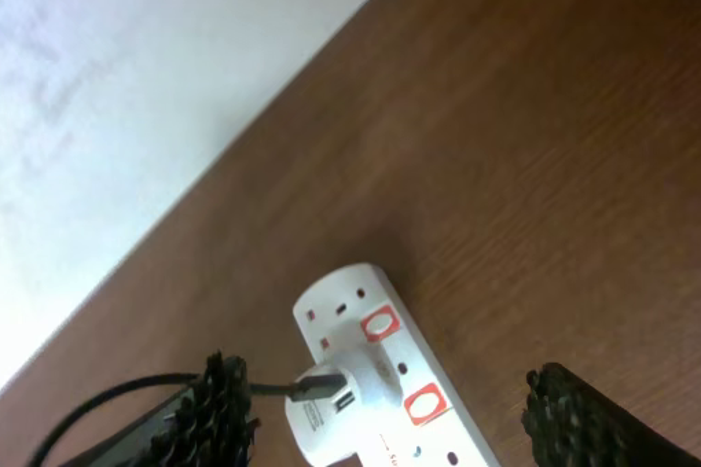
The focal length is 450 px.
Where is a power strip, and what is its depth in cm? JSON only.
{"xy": [395, 420], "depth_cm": 25.3}
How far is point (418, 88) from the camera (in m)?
0.340
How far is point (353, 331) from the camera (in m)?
0.280
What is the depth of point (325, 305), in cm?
29.7
